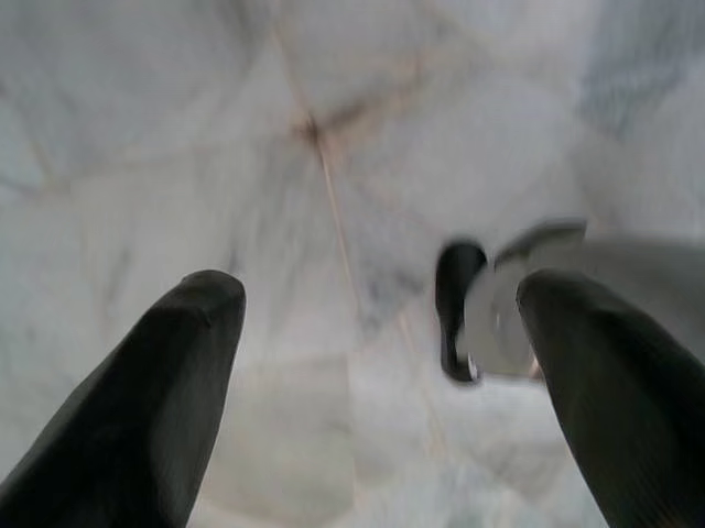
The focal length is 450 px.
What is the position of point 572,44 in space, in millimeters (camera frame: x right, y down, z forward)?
(283, -283, 580)

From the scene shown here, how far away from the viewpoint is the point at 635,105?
0.582 metres

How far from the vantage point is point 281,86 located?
60.1 cm

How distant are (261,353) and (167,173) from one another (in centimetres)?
28.1

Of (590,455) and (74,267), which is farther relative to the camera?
(74,267)

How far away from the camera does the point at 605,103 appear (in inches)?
22.97

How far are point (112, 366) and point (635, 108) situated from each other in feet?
2.265

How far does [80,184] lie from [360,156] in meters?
0.394

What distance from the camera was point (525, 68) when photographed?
0.584 metres

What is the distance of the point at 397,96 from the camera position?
23.35 inches

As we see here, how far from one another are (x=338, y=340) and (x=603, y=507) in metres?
0.556

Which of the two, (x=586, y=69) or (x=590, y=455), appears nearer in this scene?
(x=590, y=455)

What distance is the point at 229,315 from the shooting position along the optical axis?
8.9cm

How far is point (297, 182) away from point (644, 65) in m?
0.477

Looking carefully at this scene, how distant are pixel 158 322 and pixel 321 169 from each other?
1.798 feet

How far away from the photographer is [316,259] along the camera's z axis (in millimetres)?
613

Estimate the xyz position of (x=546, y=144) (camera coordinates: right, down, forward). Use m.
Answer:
(0.254, -0.155, 0.589)

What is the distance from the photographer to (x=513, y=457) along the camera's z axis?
2.043ft

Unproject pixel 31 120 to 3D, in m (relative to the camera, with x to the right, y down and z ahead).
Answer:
(-0.451, -0.198, 0.626)

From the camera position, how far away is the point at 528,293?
0.103m
